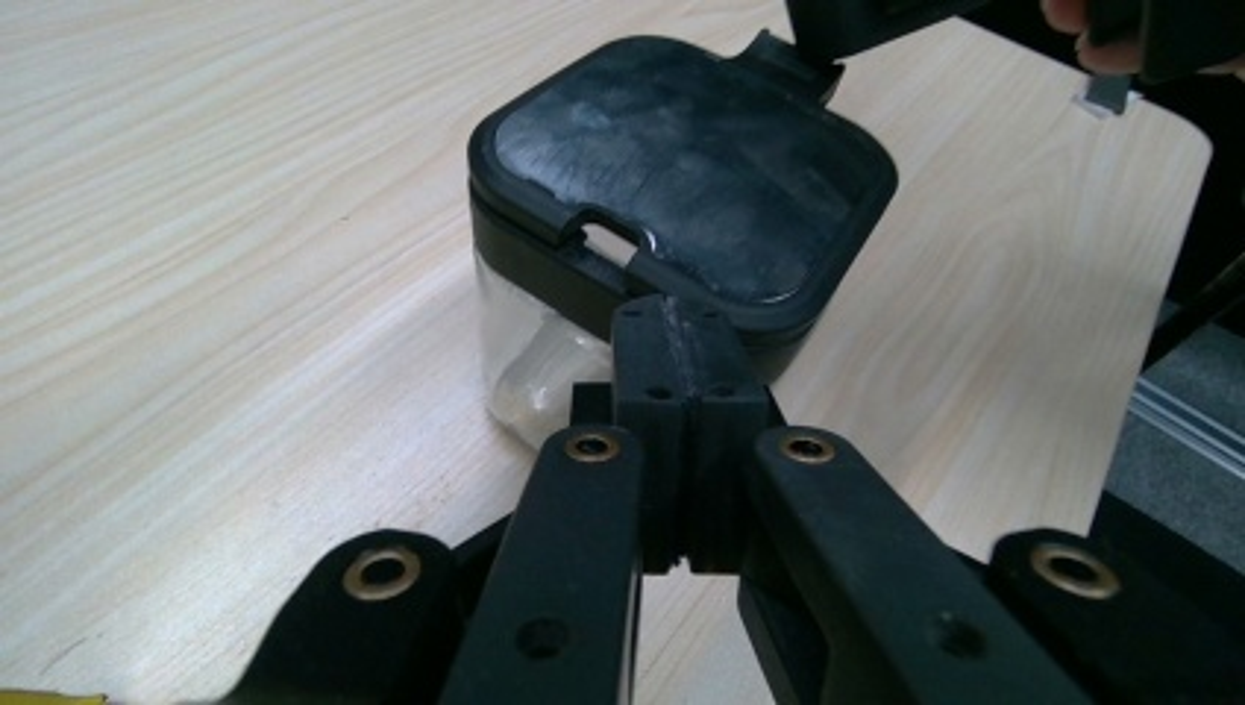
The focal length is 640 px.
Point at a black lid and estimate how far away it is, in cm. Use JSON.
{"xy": [670, 142], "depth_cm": 12.6}
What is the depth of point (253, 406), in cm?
17.8
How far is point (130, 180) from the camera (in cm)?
22.1
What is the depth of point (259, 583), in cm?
15.2
